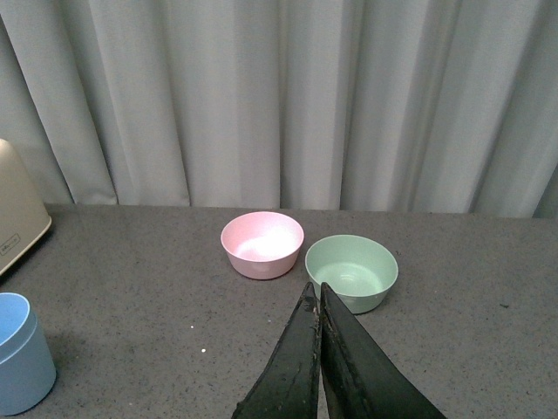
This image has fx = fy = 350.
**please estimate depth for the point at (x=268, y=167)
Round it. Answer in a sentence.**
Looking through the camera, the point at (x=268, y=167) is about 61 centimetres away.

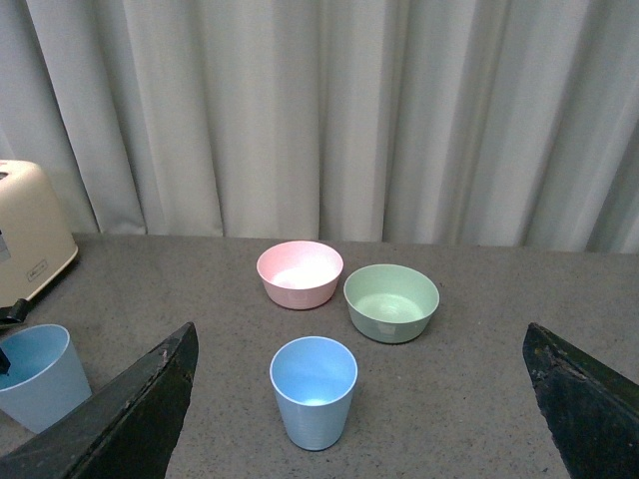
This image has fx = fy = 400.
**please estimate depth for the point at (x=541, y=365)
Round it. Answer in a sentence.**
Looking through the camera, the point at (x=541, y=365) is about 9 centimetres away.

